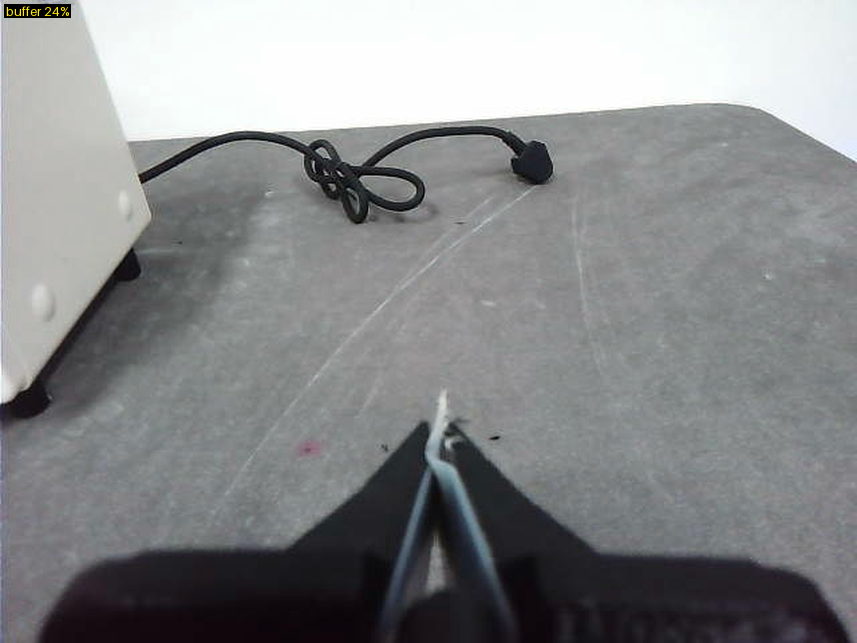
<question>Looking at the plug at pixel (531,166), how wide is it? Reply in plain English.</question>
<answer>I'd estimate 3.5 cm.</answer>
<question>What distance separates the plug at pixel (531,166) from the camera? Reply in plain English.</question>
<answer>It's about 53.5 cm away.</answer>
